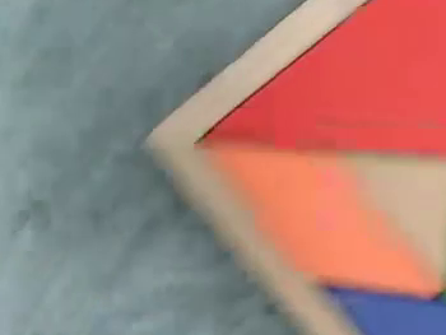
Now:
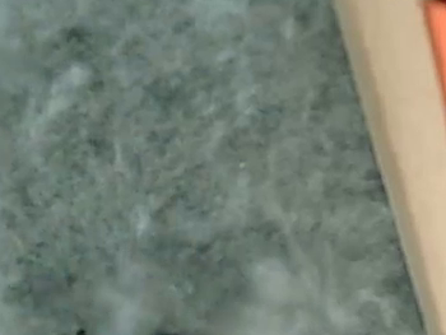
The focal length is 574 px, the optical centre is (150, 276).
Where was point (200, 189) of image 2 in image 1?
[104, 275]
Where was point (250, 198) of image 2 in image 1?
[135, 272]
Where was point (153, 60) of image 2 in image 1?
[55, 212]
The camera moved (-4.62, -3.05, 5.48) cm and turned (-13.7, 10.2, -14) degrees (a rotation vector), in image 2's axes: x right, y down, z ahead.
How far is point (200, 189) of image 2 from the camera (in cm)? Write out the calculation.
Same point in image 1: (104, 275)
Lens distortion: small
With the camera's turn undone = (104, 275) rotated by (13.7, -10.2, 14) degrees = (15, 109)
Shift in x = 15 - 200 = -185 px
Pixels from centre = 15 - 150 = -135 px
Depth = (focal length * move right - pixels from centre * move ahead) / shift = (574 * (-4.62) - (-135) * 5.48) / (-185) = (-2651.88 - (-739.8)) / (-185) = -1912.08 / (-185) = 10.3 cm
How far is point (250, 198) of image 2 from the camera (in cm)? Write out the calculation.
Same point in image 1: (135, 272)
Lens distortion: small
With the camera's turn undone = (135, 272) rotated by (13.7, -10.2, 14) degrees = (48, 115)
Shift in x = 48 - 250 = -202 px
Pixels from centre = 48 - 150 = -102 px
Depth = (focal length * move right - pixels from centre * move ahead) / shift = (574 * (-4.62) - (-102) * 5.48) / (-202) = (-2651.88 - (-558.96)) / (-202) = -2092.92 / (-202) = 10.4 cm
